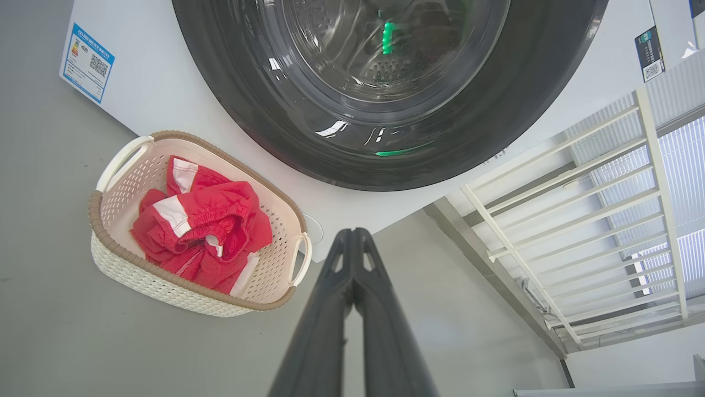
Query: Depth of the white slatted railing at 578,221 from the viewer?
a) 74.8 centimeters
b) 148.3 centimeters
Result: b
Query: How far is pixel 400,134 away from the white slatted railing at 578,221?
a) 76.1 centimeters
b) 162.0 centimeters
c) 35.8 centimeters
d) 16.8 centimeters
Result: b
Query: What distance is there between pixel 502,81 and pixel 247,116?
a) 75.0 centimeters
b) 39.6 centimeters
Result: b
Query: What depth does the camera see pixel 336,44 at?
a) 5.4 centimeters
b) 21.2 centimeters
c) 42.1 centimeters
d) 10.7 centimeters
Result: c
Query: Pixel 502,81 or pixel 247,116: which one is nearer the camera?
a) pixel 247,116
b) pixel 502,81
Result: b
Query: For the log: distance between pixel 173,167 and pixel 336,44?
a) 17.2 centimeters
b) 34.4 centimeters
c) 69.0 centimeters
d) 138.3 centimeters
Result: b
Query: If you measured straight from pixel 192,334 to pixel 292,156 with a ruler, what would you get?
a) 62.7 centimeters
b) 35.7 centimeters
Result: b
